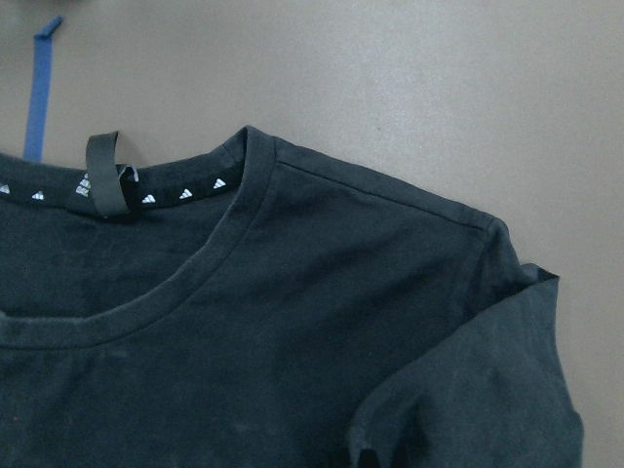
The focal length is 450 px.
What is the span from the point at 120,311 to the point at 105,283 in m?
0.017

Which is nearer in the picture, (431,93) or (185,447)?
(185,447)

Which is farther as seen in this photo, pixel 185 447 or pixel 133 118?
pixel 133 118

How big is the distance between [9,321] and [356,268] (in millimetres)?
183

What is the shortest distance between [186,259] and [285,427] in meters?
0.102

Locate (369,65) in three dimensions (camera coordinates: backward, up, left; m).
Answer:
(-0.272, 0.101, -0.034)

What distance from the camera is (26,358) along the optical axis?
0.750 ft

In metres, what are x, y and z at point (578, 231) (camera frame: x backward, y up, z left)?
(-0.260, 0.001, -0.153)

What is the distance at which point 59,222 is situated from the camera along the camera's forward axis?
9.54 inches

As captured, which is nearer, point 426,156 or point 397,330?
point 397,330

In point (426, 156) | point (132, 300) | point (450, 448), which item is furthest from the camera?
point (426, 156)

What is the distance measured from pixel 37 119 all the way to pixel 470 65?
25.6 centimetres

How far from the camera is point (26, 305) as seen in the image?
0.234 m

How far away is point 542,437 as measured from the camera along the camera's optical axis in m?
0.228

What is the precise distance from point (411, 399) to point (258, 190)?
134 mm

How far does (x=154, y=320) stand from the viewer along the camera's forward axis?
0.236 meters

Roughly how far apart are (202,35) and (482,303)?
22.3 cm

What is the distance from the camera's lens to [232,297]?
24.0 cm

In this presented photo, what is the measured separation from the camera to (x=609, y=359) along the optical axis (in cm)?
24.8

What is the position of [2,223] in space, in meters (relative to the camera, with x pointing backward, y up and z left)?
(-0.241, 0.005, 0.167)

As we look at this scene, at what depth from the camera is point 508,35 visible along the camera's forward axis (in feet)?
0.920

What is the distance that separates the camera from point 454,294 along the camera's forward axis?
246mm

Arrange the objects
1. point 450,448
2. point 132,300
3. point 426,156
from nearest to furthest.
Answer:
point 450,448 < point 132,300 < point 426,156
